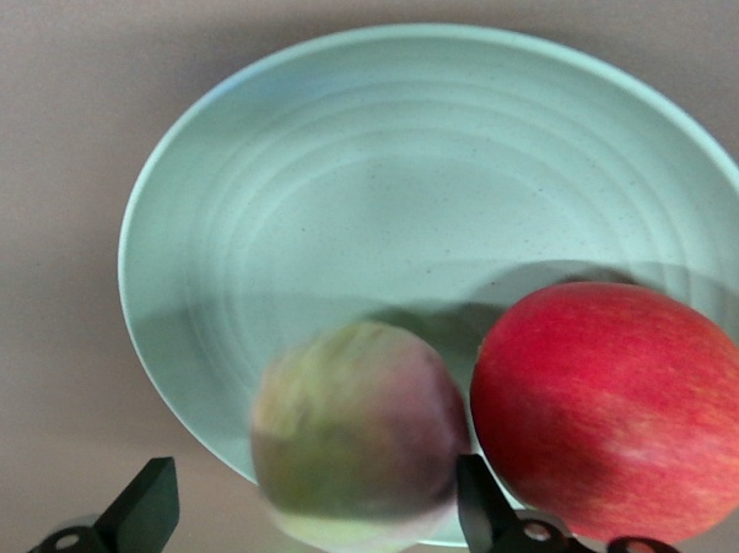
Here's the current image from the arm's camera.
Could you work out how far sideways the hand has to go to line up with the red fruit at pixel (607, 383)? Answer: Around 2.9 inches right.
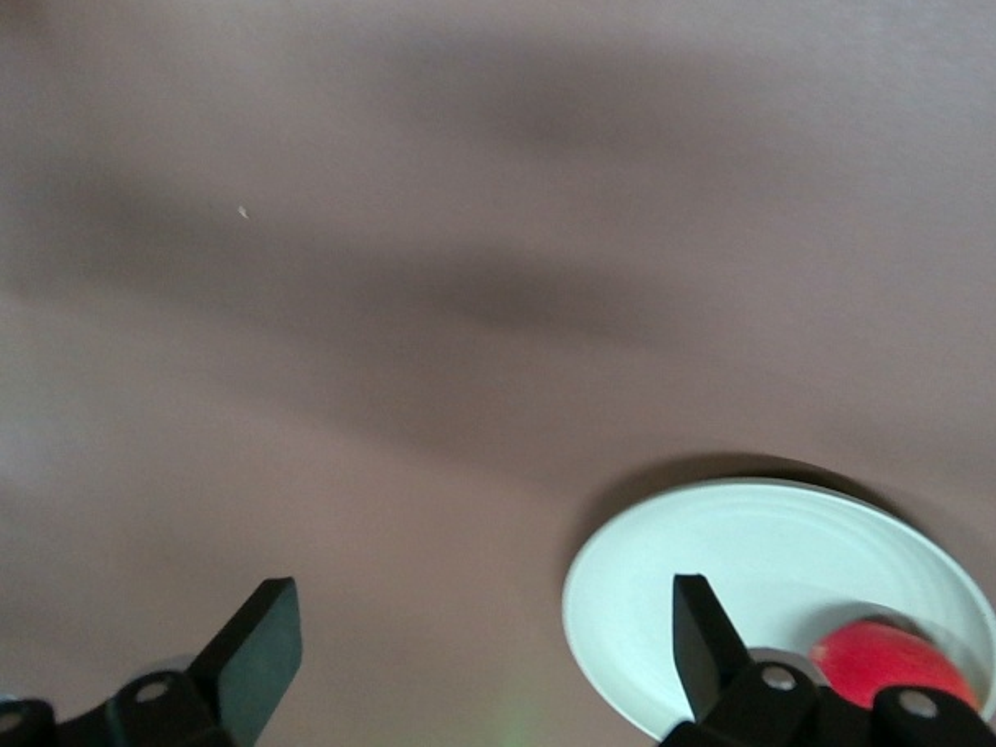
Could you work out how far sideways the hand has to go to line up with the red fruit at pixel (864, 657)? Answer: Around 7.0 inches right.
